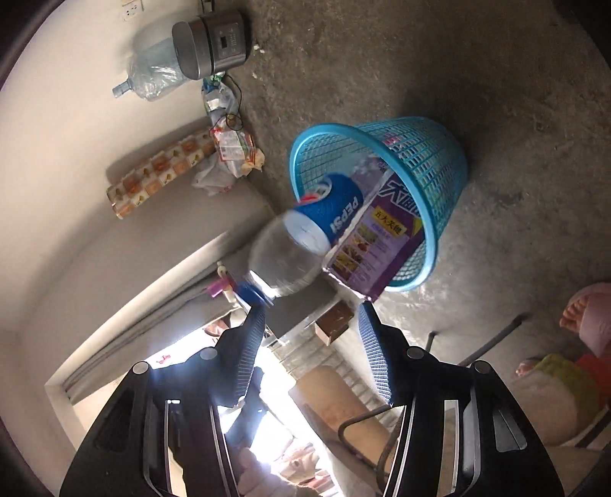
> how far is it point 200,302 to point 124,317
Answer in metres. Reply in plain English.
The Euclidean distance from point 200,302 to point 124,317 measures 0.575 m.
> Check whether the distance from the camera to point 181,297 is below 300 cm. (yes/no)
Yes
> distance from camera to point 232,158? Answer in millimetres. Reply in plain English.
From the viewpoint of this photo, point 232,158 is 1040 mm away.
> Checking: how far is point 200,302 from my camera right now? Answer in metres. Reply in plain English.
In camera coordinates, point 200,302 has a depth of 1.479 m.
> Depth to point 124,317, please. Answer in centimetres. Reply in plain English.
From where the picture was taken, point 124,317 is about 111.2 cm away.
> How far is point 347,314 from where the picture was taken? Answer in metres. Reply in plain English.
Relative to the camera, point 347,314 sits at a depth of 1.227 m.
